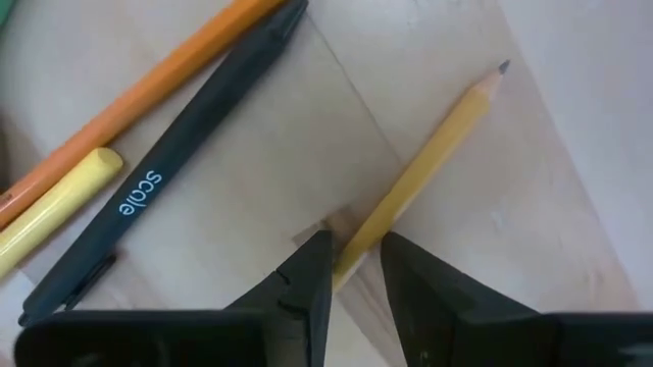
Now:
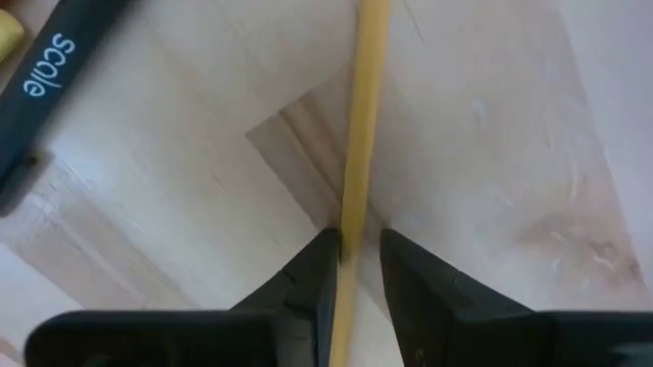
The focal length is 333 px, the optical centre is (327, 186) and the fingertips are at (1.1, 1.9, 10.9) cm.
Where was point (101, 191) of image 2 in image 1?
[163, 280]
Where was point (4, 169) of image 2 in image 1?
[91, 268]
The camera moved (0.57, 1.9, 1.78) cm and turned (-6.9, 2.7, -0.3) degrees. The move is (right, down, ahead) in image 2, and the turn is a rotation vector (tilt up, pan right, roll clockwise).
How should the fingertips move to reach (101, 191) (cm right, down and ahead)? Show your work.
In image 1: (163, 280)
Lens distortion: small
With the camera's turn undone = (163, 280) rotated by (6.9, -2.7, 0.3) degrees = (147, 239)
Shift in y = 239 - 191 = 48 px
Pixels from centre = 239 - 186 = 53 px
Depth = (focal length × move down - pixels from centre × move ahead) / shift = (333 × 1.9 - 53 × 1.78) / 48 = (632.7 - 94.34) / 48 = 538.36 / 48 = 11.2 cm
Right of the camera = (x - centre x) × depth / focal length = (101 - 327) × 11.2 / 333 = -7.6 cm
Down from the camera = (y - centre y) × depth / focal length = (191 - 186) × 11.2 / 333 = 0.2 cm
Offset = (right, down, depth) - fingertips = (-7.6, 0.2, 11.2) - (1.1, 1.9, 10.9) = (-8.7, -1.7, 0.3) cm
Would closing now pinch that exact spot? no
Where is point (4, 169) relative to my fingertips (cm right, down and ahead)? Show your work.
In image 1: (91, 268)
Lens distortion: small
With the camera's turn undone = (91, 268) rotated by (6.9, -2.7, 0.3) degrees = (72, 227)
Shift in x = 72 - 4 = 68 px
Pixels from centre = 72 - 327 = -255 px
Depth = (focal length × move right - pixels from centre × move ahead) / shift = (333 × 0.57 - (-255) × 1.78) / 68 = (189.81 - (-453.9)) / 68 = 643.71 / 68 = 9.5 cm
Right of the camera = (x - centre x) × depth / focal length = (4 - 327) × 9.5 / 333 = -9.2 cm
Down from the camera = (y - centre y) × depth / focal length = (169 - 186) × 9.5 / 333 = -0.5 cm
Offset = (right, down, depth) - fingertips = (-9.2, -0.5, 9.5) - (1.1, 1.9, 10.9) = (-10.3, -2.4, -1.4) cm
Would closing now pinch that exact spot? no
